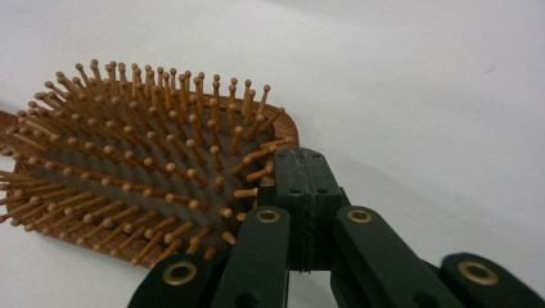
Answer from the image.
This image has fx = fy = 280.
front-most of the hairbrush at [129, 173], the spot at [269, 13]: the hairbrush at [129, 173]
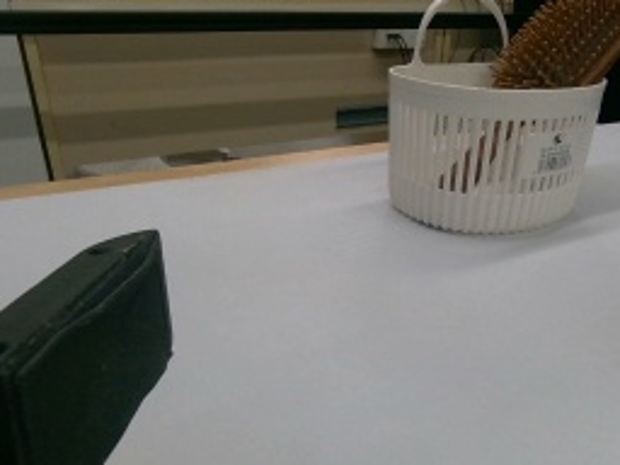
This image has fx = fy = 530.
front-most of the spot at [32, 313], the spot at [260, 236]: the spot at [32, 313]
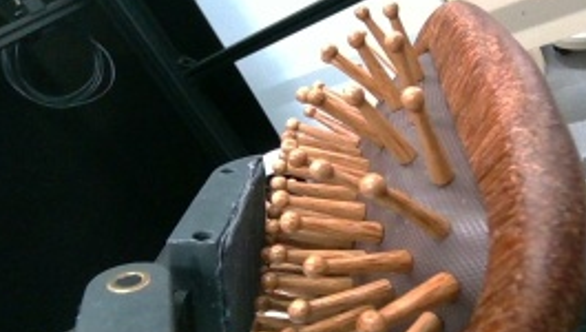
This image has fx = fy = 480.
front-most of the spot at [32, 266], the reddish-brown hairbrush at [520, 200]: the reddish-brown hairbrush at [520, 200]
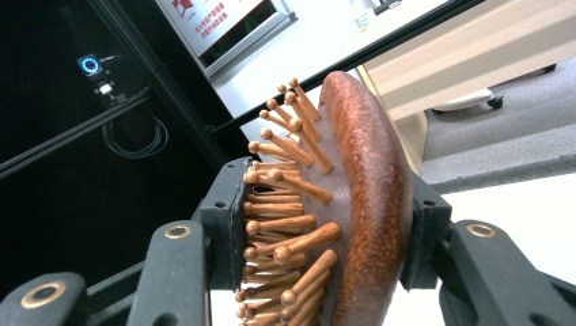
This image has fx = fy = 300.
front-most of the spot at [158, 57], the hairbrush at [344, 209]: the hairbrush at [344, 209]
